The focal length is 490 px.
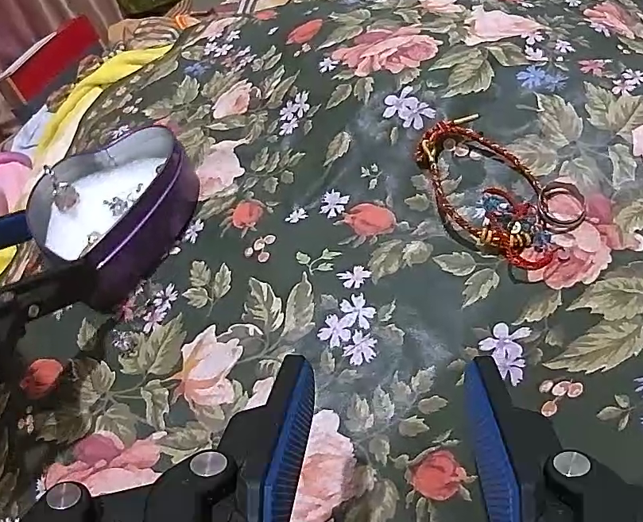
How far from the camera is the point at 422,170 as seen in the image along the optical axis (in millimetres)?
225

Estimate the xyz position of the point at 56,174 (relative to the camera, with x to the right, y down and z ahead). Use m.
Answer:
(-0.165, -0.051, 0.268)

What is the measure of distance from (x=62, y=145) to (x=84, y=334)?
27.8 cm

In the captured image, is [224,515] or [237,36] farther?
[237,36]

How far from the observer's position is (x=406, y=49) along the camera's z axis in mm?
264

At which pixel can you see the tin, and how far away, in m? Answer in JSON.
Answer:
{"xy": [112, 219], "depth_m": 0.239}

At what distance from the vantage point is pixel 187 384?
7.61 inches

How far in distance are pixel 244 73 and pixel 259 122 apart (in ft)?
0.21

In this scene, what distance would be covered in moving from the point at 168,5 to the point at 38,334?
1635 millimetres

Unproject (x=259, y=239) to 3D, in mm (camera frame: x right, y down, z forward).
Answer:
(-29, -10, 231)

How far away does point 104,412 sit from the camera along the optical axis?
0.630ft

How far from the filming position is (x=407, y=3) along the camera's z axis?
30.4 centimetres

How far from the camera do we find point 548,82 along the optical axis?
21.8 centimetres

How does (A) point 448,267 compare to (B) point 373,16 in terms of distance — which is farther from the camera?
(B) point 373,16

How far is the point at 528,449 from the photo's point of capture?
0.248 feet

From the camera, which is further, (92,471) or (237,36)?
(237,36)

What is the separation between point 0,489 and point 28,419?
40mm

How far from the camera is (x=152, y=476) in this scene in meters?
0.17
